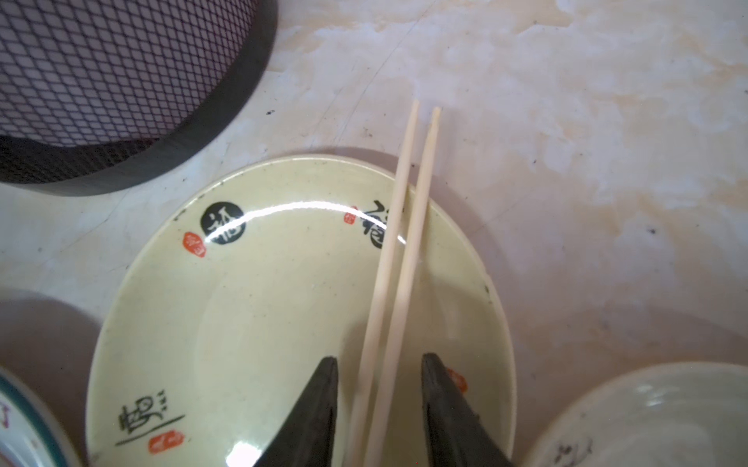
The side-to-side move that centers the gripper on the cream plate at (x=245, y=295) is 0.06 m left.
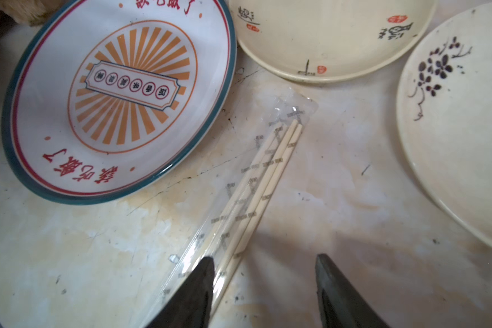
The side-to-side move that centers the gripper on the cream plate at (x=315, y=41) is 0.04 m right.
